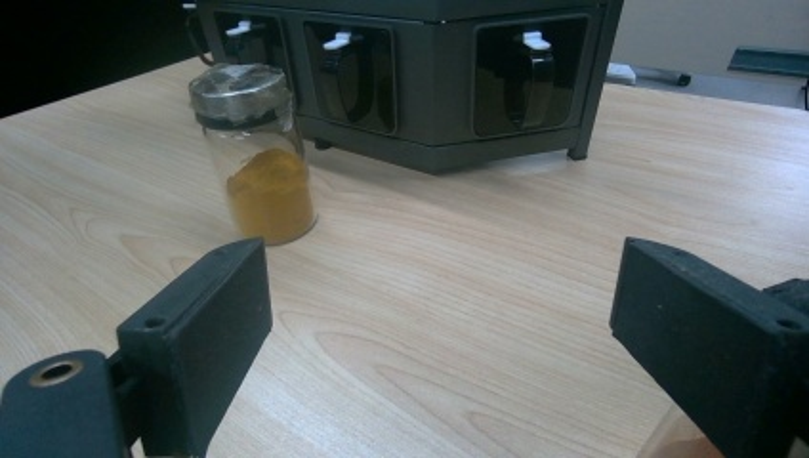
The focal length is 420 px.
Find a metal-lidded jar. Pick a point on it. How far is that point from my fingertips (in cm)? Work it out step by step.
Where the fingertips would meet: pixel (436, 261), depth ≈ 11.2 cm
Metal-lidded jar: pixel (243, 105), depth ≈ 22.8 cm
Ahead = object depth − fingertip depth = 22.8 − 11.2 = 11.6 cm
Right of the fingertips ≈ -9.7 cm
Down from the fingertips ≈ -7.7 cm
Straight-line distance = √(ahead² + right² + down²) = √(11.6² + (-9.7)² + (-7.7)²) = 17.0 cm
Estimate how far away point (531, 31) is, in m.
0.284
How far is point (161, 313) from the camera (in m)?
0.065
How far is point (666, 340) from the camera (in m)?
0.081
